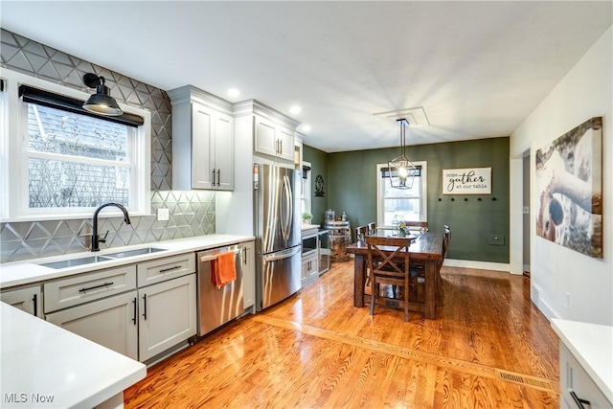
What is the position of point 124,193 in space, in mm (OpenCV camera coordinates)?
(-1725, -109, 2717)

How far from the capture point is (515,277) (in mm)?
4746

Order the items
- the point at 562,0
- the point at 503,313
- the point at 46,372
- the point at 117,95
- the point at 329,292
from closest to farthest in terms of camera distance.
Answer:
the point at 46,372
the point at 562,0
the point at 117,95
the point at 503,313
the point at 329,292

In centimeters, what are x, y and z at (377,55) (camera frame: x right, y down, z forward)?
(57, -120, 231)

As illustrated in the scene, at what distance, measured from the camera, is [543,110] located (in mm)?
3289

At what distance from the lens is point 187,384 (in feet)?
6.63

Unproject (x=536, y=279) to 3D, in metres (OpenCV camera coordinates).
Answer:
(2.82, 0.91, 3.52)

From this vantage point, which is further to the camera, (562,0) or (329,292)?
(329,292)

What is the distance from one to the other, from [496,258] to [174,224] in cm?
540

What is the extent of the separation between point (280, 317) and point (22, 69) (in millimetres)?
3033

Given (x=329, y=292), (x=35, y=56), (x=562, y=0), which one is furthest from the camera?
(x=329, y=292)

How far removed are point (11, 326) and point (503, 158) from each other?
631cm

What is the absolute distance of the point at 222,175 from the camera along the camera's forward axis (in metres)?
3.26

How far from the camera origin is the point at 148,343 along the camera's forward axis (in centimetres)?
218

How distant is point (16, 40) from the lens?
2.02 metres

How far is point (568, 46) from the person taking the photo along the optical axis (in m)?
2.18

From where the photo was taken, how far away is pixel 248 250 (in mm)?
3193

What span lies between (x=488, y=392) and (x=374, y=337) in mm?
968

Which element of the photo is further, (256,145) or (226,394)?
(256,145)

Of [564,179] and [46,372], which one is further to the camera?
[564,179]

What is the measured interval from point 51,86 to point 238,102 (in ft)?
5.44

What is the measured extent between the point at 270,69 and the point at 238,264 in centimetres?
194

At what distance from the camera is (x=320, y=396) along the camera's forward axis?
1906 mm
